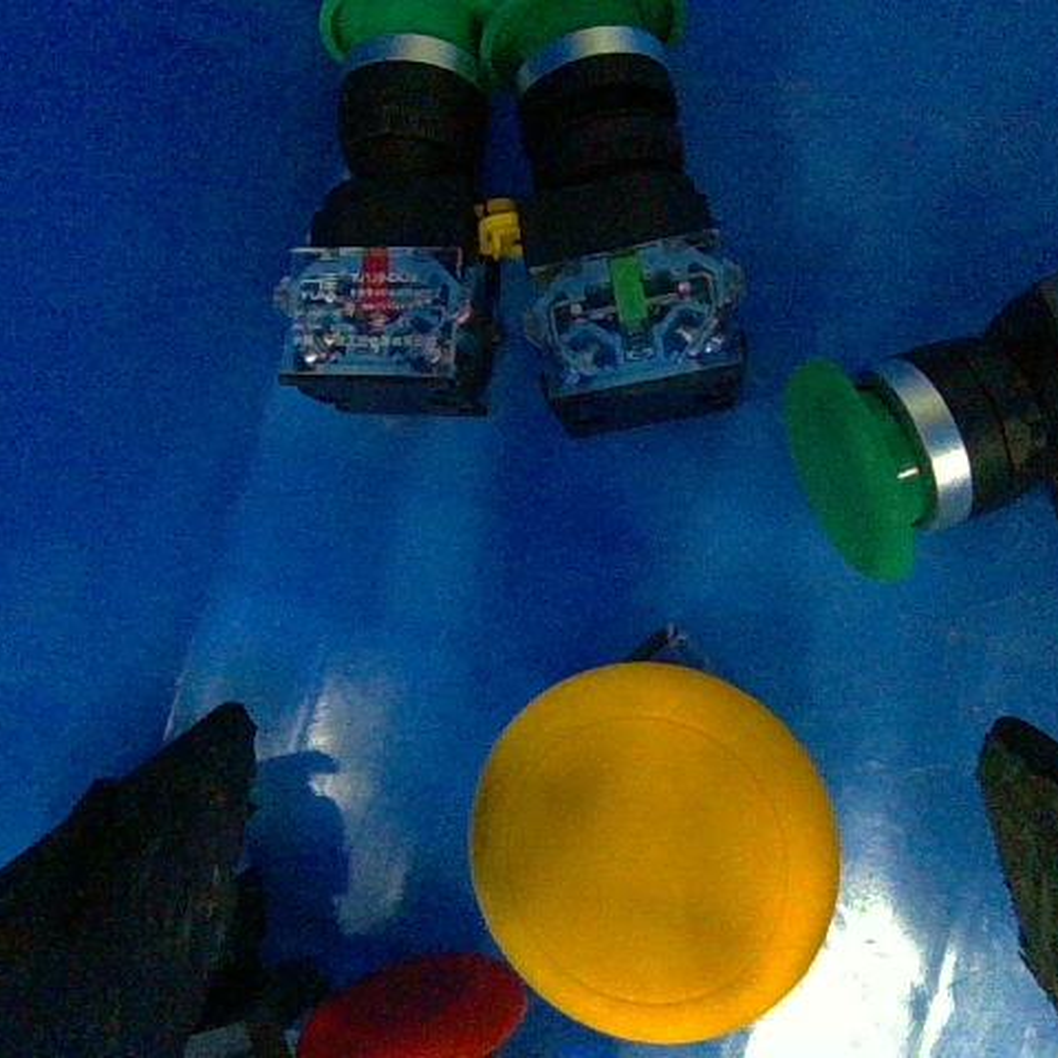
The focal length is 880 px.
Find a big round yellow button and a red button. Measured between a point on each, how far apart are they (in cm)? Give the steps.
Big round yellow button: at (655, 858), depth: about 8.8 cm
Red button: at (415, 1010), depth: about 14.0 cm
Difference across the image: about 5.4 cm
Depth difference = 14.0 - 8.8 = 5.2 cm
Total distance = sqrt(difference across the image^2 + depth difference^2) = sqrt(5.4^2 + 5.2^2) = 7.5 cm
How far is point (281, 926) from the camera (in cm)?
17.1
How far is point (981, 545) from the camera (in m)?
0.155
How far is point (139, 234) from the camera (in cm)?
13.9
